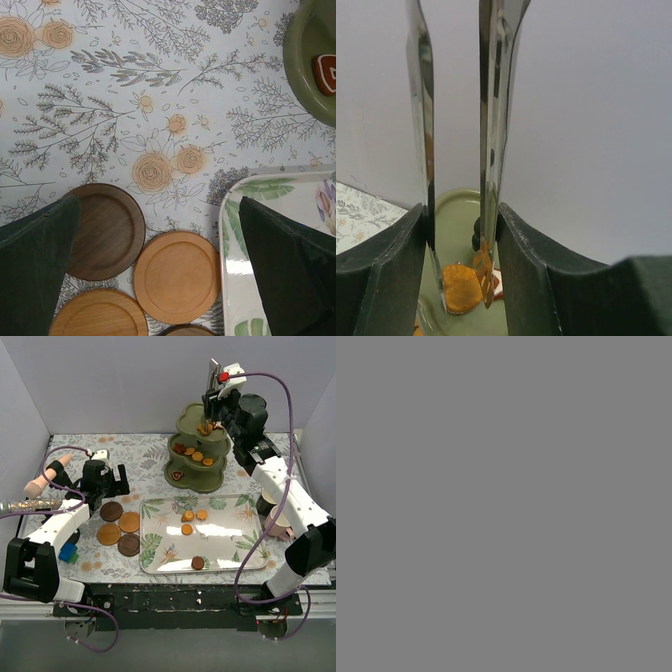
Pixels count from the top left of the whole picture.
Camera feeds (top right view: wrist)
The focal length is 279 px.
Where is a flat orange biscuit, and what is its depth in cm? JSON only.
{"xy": [460, 288], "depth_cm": 28.3}
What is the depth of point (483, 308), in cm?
28.5
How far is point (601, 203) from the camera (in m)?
0.47
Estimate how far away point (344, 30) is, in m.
0.41
